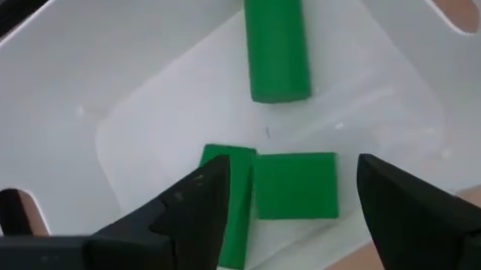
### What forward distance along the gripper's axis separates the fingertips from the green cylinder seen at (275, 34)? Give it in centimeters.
6.3 centimeters

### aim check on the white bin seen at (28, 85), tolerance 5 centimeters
no

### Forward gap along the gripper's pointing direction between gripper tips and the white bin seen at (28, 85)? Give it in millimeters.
41 millimeters

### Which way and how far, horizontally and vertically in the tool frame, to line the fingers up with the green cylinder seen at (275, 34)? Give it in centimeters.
0.4 centimeters to the left, 4.0 centimeters up

